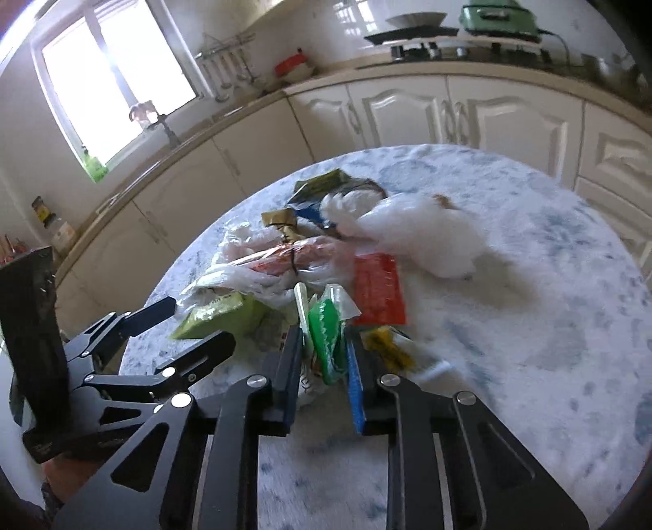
Input: Checking: how far is the spot at pixel (x=145, y=268) from my camera right now? Round it.
Output: Approximately 98 centimetres.
Input: How much farther away does the spot at pixel (x=302, y=65) sit than the small yellow wrapper @ (x=387, y=347)? Round it.
Output: Approximately 113 centimetres.
Input: Where in the image do you see the flat red packet, and how far from the camera (in centimetres)?
Output: (x=378, y=285), 16 centimetres
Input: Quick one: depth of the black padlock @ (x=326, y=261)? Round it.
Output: Not found.
